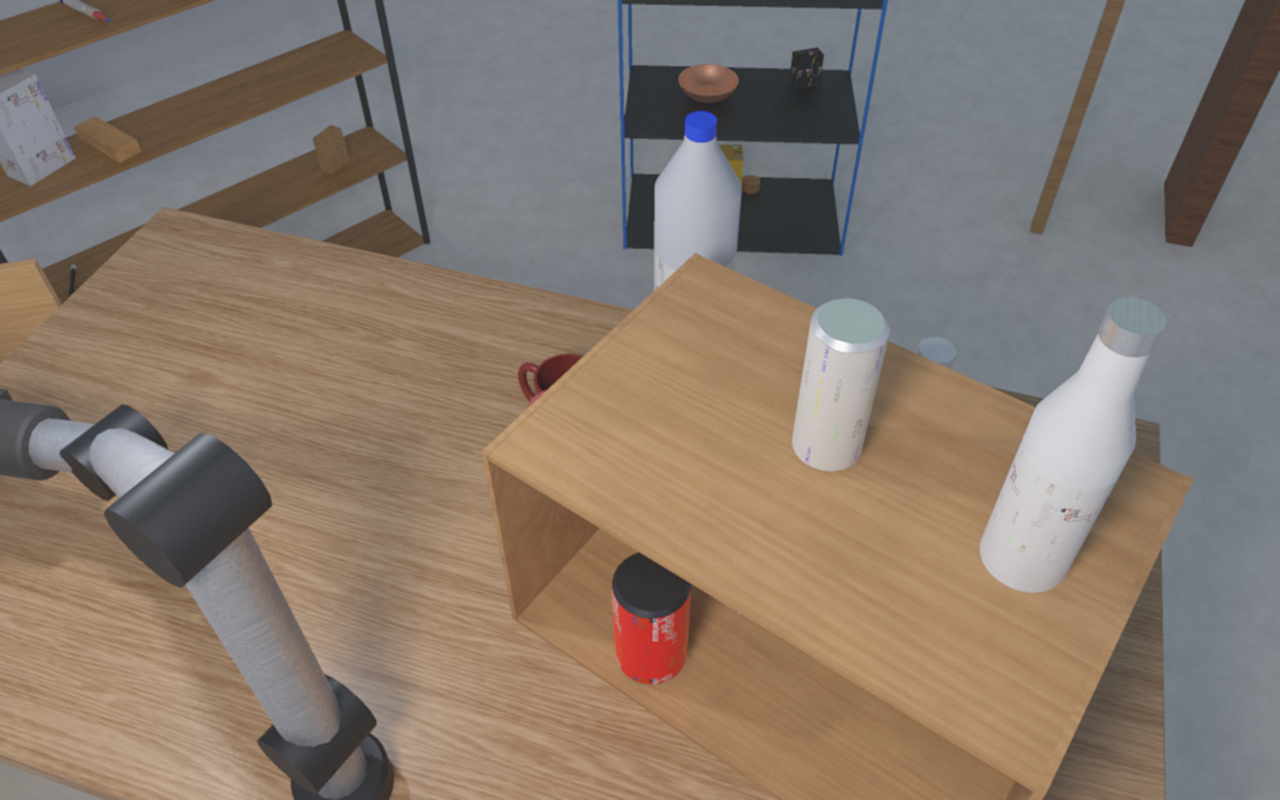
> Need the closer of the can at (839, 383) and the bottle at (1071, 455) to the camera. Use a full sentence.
Looking at the can at (839, 383) and the bottle at (1071, 455), what sits nearer the lens is the bottle.
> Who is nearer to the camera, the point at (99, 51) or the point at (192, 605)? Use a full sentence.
Between the point at (99, 51) and the point at (192, 605), the one more in the foreground is the point at (192, 605).
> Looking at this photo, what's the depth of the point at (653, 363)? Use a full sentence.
Measured from the camera, the point at (653, 363) is 34.0 inches away.
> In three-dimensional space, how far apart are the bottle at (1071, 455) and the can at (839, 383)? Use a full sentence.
The can at (839, 383) lies at a distance from the bottle at (1071, 455) of about 6.3 inches.
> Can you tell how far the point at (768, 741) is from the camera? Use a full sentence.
The depth of the point at (768, 741) is 35.2 inches.
